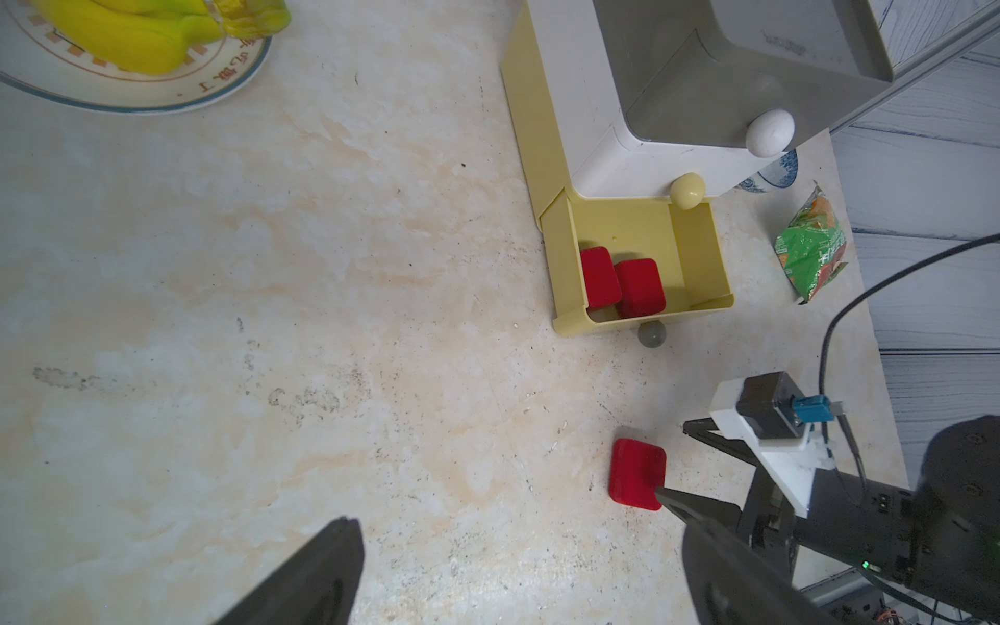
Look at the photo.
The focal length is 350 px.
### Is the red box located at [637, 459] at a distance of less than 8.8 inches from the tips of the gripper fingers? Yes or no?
No

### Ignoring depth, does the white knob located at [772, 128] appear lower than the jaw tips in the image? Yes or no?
No

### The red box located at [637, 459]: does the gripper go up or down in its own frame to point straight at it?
down

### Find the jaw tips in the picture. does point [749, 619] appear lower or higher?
Lower

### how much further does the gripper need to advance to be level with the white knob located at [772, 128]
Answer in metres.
0.210

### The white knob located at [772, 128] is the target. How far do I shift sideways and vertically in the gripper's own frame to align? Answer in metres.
right by 0.180, then up by 0.094

